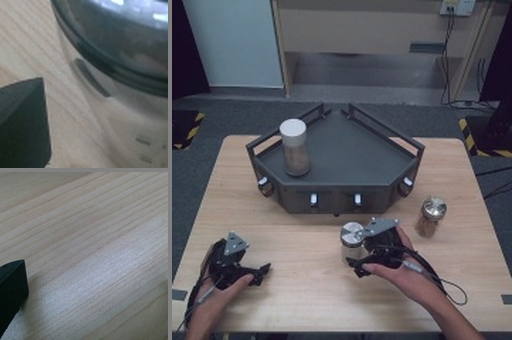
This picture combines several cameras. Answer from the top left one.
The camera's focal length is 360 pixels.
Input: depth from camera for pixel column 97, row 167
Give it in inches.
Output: Somewhere near 5.6 inches.
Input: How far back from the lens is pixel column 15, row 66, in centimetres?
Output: 16.7 centimetres, roughly.
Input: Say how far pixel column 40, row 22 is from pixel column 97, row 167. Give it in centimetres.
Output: About 7.3 centimetres, straight-line.
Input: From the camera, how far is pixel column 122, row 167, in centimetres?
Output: Its depth is about 13.9 centimetres.
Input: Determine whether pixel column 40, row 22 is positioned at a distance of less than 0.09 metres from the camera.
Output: no
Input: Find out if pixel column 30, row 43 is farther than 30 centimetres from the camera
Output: no
